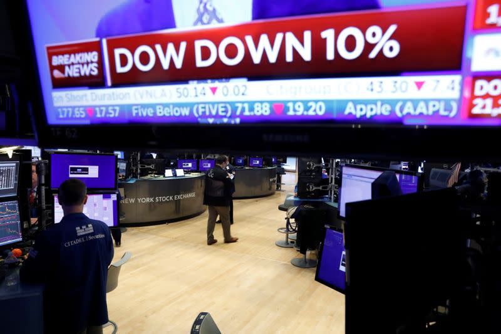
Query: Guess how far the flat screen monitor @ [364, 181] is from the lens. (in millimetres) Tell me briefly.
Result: Maybe 2363 mm.
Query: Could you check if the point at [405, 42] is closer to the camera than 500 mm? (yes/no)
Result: no
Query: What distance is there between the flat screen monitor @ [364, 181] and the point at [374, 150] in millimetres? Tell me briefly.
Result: Just about 1292 mm.
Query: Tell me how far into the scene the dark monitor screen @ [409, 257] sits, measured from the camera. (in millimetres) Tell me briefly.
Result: Around 1243 mm.
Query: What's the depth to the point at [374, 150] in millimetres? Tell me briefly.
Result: The depth is 1116 mm.
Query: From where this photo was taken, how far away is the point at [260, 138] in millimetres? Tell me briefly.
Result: The depth is 1180 mm.
